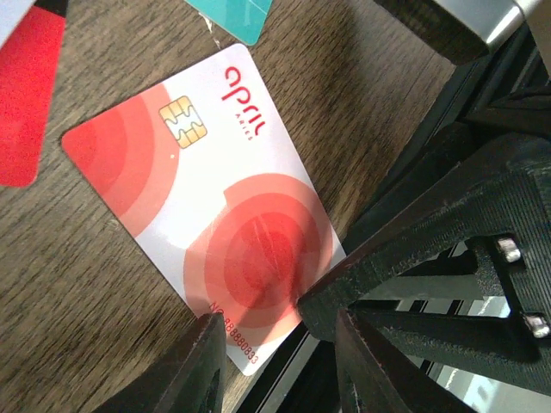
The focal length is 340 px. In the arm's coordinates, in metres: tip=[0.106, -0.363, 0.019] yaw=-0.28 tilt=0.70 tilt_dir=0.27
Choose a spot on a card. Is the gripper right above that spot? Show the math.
Card: at (194, 163)
Spot straight below the gripper: (256, 317)
Offset right in the picture: about -0.020 m
Offset up in the picture: about 0.047 m
Picture right, in the arm's axes = (cos(yaw), sin(yaw)) = (cos(-0.28), sin(-0.28)) = (0.961, -0.276)
Picture up, in the arm's axes = (-sin(yaw), cos(yaw)) = (0.276, 0.961)
Move = offset right * picture right + offset up * picture up = -0.020 * (0.961, -0.276) + 0.047 * (0.276, 0.961) = (-0.006, 0.051) m
Goal = tip + move = (0.106, -0.363) + (-0.006, 0.051) = (0.100, -0.312) m
Distance to move = sqrt((-0.006)^2 + 0.051^2) = 0.051 m
Lined up (within 0.02 m)? 0.051 >= 0.02, so no
